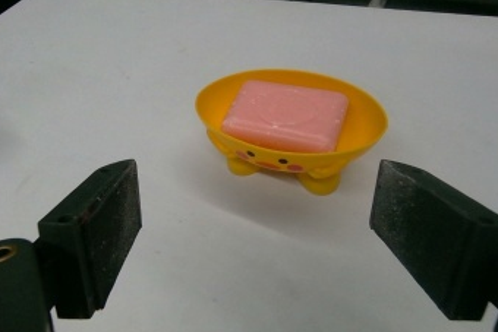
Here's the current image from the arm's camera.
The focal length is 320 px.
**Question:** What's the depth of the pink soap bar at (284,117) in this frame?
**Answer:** The pink soap bar at (284,117) sits about 206 mm away.

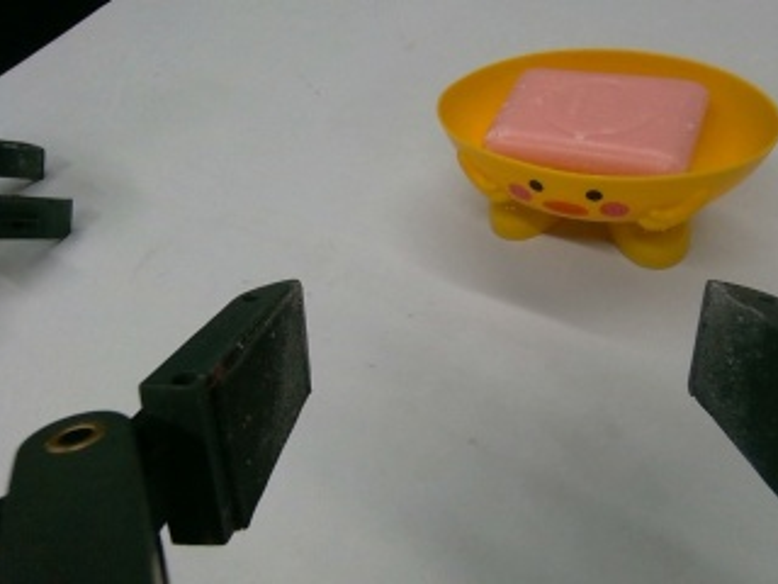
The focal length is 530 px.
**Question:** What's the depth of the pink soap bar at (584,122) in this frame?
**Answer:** The pink soap bar at (584,122) sits about 195 mm away.

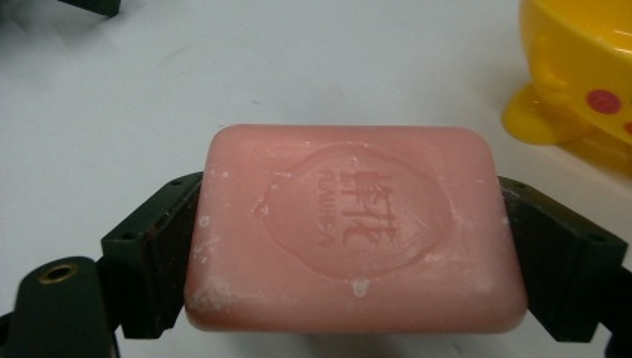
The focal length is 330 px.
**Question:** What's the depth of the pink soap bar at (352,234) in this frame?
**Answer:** The pink soap bar at (352,234) sits about 71 mm away.

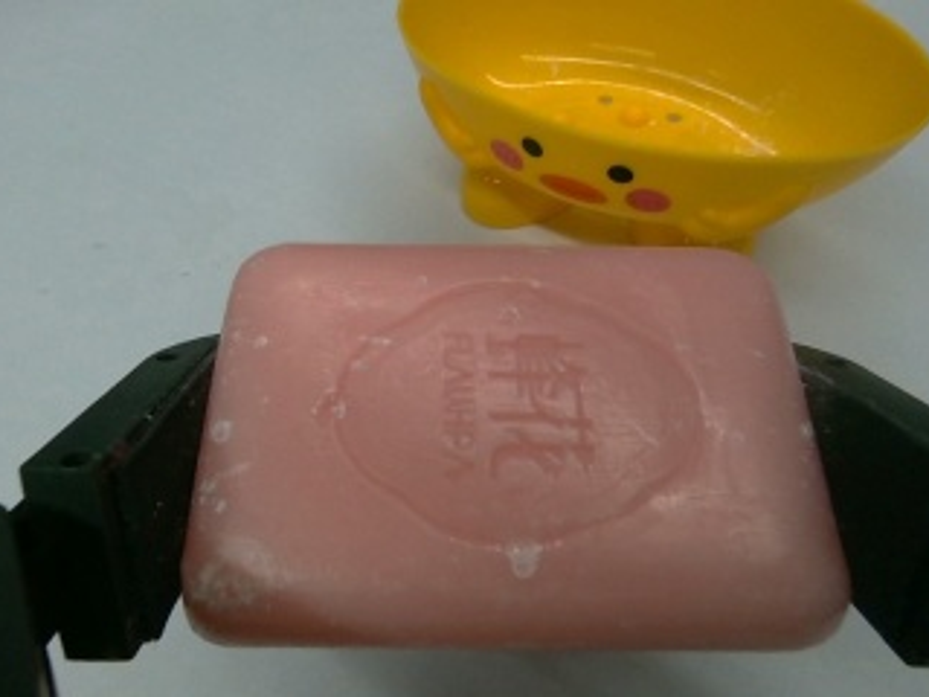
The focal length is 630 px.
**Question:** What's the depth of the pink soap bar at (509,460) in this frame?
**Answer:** The pink soap bar at (509,460) sits about 71 mm away.

